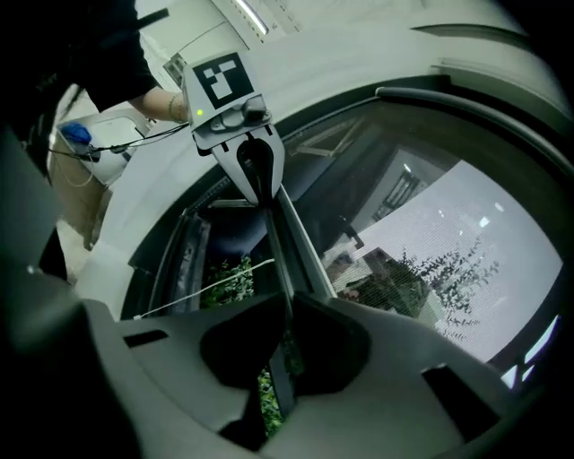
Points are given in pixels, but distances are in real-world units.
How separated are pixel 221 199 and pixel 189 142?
21.0cm

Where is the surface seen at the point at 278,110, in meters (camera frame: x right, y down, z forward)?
(-0.029, -0.352, 0.336)

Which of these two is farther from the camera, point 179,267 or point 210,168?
point 210,168

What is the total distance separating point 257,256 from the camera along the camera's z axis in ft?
2.028

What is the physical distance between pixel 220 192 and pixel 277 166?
294 mm

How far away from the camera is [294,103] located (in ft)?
1.081

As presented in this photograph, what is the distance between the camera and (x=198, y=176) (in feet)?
1.329

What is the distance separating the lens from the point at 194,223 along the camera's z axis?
1.291ft

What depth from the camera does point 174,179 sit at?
380 millimetres

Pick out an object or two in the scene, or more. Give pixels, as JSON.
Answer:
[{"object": "bar", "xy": [289, 261]}]

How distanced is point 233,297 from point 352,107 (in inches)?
35.01

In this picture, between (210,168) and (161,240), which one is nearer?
(210,168)

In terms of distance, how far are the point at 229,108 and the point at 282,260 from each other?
0.582 ft

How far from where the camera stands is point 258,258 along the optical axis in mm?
610

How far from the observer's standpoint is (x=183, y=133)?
296mm

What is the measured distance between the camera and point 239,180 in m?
0.163

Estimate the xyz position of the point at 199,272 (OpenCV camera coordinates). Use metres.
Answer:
(-0.257, 0.134, 0.341)

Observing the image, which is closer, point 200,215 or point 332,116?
point 332,116
